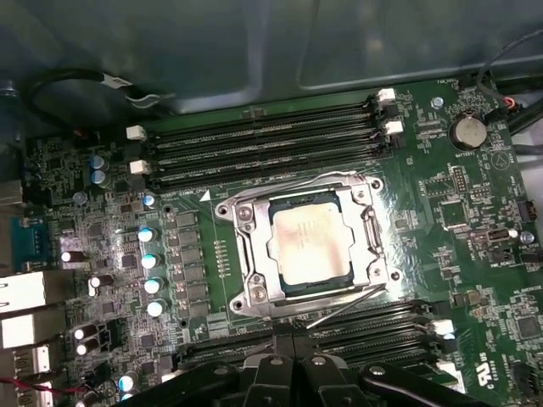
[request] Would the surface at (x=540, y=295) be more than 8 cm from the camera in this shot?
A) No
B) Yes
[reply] B
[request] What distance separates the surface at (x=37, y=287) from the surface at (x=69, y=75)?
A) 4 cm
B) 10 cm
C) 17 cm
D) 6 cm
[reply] B
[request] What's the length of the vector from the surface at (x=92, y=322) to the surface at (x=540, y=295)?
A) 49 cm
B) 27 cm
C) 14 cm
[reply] B
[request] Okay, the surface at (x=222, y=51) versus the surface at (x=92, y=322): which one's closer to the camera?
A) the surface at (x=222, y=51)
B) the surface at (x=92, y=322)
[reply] A
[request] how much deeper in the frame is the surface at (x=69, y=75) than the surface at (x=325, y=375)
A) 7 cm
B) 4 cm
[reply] B
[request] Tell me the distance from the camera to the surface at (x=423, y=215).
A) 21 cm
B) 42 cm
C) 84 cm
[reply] A
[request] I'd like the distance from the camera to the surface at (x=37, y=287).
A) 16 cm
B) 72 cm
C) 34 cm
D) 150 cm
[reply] A
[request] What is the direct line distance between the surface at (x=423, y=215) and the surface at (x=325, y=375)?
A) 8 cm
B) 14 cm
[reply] B
